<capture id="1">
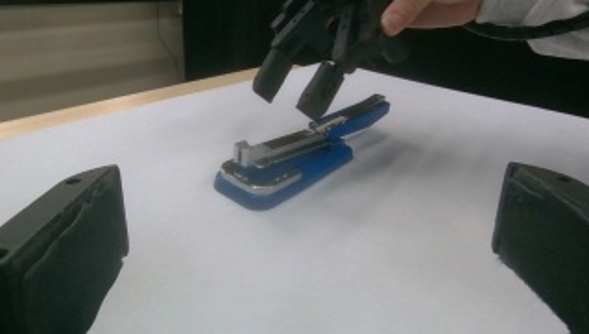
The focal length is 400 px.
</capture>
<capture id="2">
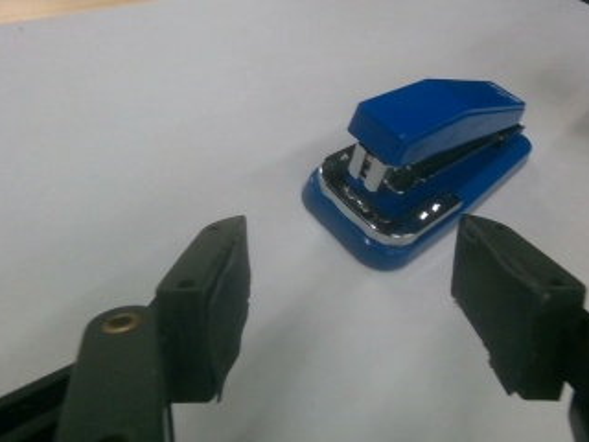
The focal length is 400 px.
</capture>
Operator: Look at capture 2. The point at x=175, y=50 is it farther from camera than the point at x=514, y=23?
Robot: No.
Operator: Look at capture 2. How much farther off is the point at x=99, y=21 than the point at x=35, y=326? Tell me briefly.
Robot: Subtracting the depth of the point at x=35, y=326 from that of the point at x=99, y=21 gives 11.9cm.
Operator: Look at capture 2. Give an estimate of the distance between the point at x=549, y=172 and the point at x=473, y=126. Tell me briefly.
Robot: Straight-line distance, the point at x=549, y=172 to the point at x=473, y=126: 9.0cm.
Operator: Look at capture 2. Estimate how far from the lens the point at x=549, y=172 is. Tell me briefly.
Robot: Looking through the camera, the point at x=549, y=172 is about 22.0cm away.
